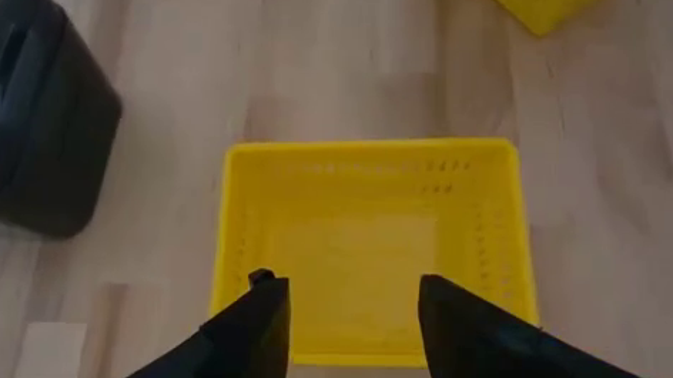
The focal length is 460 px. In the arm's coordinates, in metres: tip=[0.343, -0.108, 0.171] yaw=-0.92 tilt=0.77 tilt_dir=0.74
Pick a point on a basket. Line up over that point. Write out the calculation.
Basket: at (374, 246)
Going straight down, the gripper lands at: (364, 373)
Error right in the image ≈ 0.009 m
Error up in the image ≈ 0.078 m
Image right, in the arm's axes = (cos(yaw), sin(yaw)) = (cos(-0.92), sin(-0.92)) = (0.606, -0.796)
Image up, in the arm's axes = (-sin(yaw), cos(yaw)) = (0.796, 0.606)
Move = error right * image right + error up * image up = 0.009 * (0.606, -0.796) + 0.078 * (0.796, 0.606) = (0.068, 0.040) m
Target = tip + move = (0.343, -0.108) + (0.068, 0.040) = (0.411, -0.068) m
Length of the move = sqrt(0.068^2 + 0.040^2) = 0.079 m
Lined up before moving (within 0.02 m)? 0.079 >= 0.02, so no
